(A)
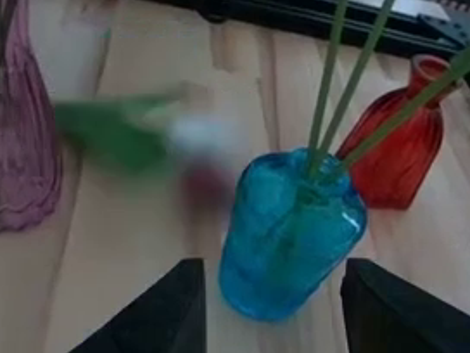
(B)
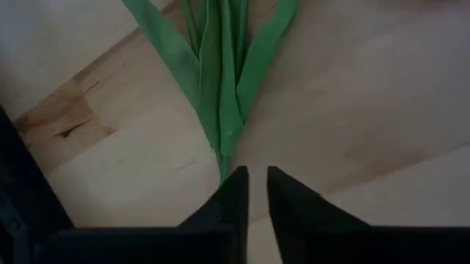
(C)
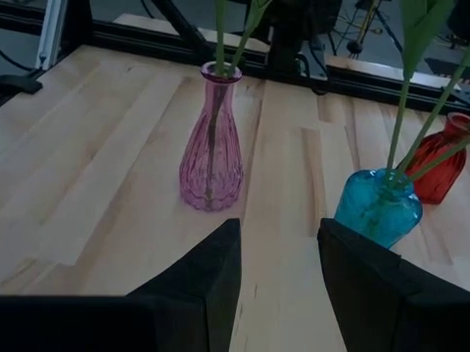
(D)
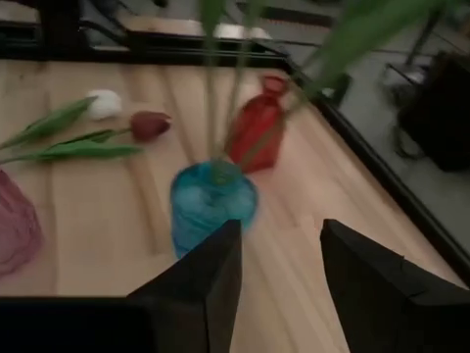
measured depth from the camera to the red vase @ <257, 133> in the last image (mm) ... 349
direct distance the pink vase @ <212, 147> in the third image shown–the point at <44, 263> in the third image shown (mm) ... 175
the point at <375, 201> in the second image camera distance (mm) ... 141
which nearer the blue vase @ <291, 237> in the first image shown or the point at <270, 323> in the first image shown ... blue vase @ <291, 237> in the first image shown
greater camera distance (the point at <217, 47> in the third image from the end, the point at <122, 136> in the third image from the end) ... point at <122, 136> in the third image from the end
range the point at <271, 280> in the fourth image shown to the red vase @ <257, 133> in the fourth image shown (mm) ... 156
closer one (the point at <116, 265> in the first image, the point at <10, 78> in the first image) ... point at <10, 78> in the first image
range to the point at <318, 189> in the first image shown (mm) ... 273
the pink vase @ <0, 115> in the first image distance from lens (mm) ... 282
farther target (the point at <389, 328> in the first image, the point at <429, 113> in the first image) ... point at <429, 113> in the first image
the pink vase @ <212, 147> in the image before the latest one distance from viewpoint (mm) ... 303
